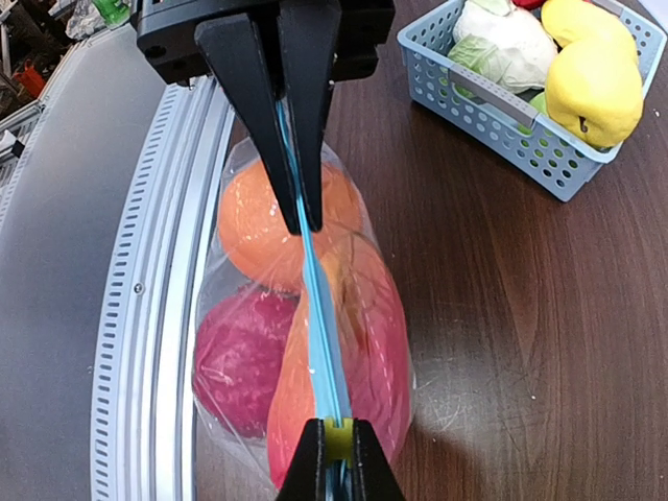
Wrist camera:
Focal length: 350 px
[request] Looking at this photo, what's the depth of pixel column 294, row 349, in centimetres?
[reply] ~11.8 centimetres
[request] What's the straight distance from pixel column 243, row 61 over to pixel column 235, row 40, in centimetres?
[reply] ~0.8 centimetres
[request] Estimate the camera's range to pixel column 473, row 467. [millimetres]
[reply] ~214 millimetres
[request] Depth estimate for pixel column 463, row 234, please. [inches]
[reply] ~11.2 inches
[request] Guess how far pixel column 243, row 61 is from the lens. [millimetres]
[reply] ~98 millimetres
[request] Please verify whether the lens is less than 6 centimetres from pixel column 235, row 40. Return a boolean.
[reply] false
